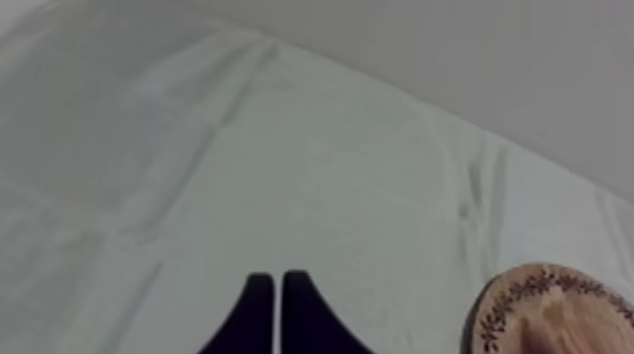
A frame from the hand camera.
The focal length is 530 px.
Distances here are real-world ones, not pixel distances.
### Give me the direct distance from the spot at (583, 249) to the spot at (414, 93).
11 in

### Are the camera and the spot at (22, 95) more than 7 in apart?
Yep

### Does the gap between the lens and the spot at (411, 246) exceed 34 in?
Nope

### From where this photo was taken, how far away is the spot at (384, 231)?
17 in

### Is the spot at (102, 91) nearer the camera than the spot at (414, 93) is?
Yep

